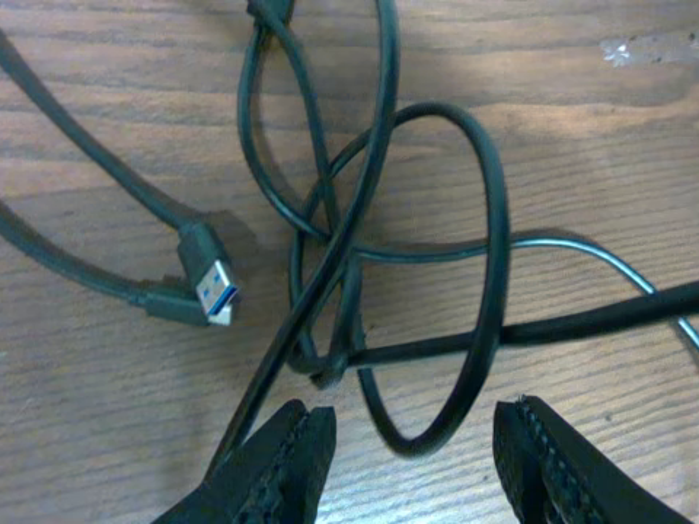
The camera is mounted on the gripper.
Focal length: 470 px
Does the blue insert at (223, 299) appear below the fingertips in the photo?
no
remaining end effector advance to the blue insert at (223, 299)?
roughly 6.4 centimetres
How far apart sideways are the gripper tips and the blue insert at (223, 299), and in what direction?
left 6.2 centimetres
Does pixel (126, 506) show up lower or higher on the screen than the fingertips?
lower
